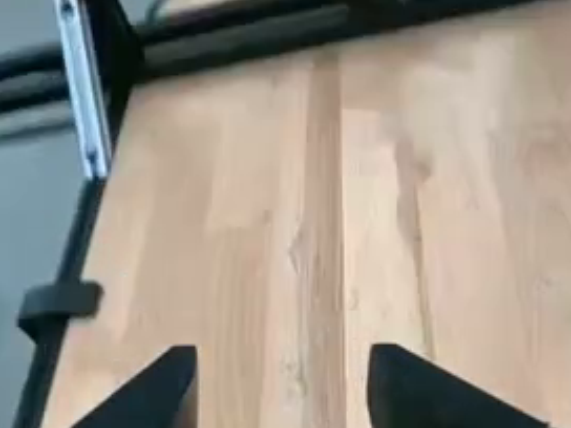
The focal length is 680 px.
Ranking the spot at pixel [227, 156] and the spot at pixel [166, 412] by distance from the camera, which comes out farther? Answer: That would be the spot at pixel [227, 156].
What distance is the spot at pixel [485, 238] from the camera at? Answer: I'd estimate 405 millimeters.
Need to know the nearer one: the spot at pixel [502, 191] or the spot at pixel [408, 51]. Answer: The spot at pixel [502, 191] is closer to the camera.
Range to the spot at pixel [192, 143]? Answer: It's about 529 millimeters away.
